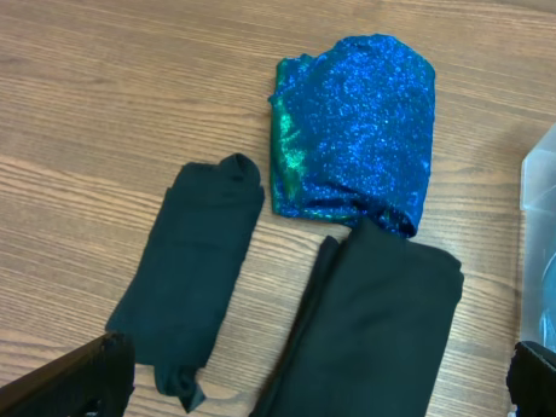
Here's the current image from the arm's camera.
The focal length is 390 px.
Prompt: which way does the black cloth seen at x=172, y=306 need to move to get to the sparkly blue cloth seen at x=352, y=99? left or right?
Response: right

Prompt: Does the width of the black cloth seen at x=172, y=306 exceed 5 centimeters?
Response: Yes.

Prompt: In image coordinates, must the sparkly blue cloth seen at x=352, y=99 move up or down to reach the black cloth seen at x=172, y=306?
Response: down

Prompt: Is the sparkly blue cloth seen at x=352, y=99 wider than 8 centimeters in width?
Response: Yes.

